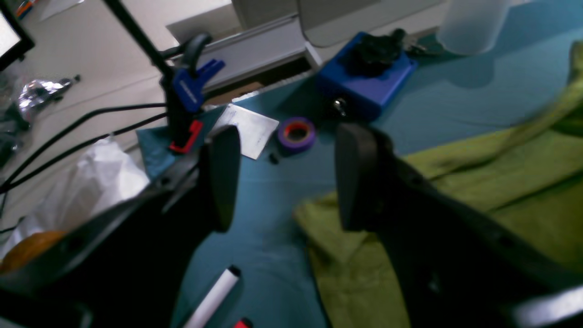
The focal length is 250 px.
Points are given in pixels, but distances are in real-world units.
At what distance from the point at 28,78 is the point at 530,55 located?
0.989 meters

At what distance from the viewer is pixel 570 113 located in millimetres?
301

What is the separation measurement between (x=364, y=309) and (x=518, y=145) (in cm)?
26.7

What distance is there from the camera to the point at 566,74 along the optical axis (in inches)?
12.93

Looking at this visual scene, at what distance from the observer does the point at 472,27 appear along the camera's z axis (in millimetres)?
342

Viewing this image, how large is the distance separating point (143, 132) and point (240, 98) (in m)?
0.160

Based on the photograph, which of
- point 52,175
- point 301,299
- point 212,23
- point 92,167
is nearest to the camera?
point 301,299

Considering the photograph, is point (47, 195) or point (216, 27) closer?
point (47, 195)

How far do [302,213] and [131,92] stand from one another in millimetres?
424

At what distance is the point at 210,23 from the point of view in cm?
53.6

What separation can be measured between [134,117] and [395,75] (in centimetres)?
43.7

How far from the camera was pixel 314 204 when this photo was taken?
0.304m

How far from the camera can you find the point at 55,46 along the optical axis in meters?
0.617

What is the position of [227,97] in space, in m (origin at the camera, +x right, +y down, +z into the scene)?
(-0.119, -0.121, 0.431)

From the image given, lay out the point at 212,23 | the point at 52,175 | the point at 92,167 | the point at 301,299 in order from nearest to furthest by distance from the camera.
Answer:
the point at 301,299
the point at 92,167
the point at 52,175
the point at 212,23

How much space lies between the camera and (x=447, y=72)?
364mm

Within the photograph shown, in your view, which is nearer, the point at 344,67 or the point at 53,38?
the point at 344,67

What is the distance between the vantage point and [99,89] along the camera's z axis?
1.632 ft

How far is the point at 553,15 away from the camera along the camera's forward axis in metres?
0.381

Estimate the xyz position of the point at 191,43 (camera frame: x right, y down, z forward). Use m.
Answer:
(-0.163, -0.190, 0.383)

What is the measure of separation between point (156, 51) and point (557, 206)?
19.56 inches

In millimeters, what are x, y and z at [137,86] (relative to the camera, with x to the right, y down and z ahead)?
(-312, -157, 483)
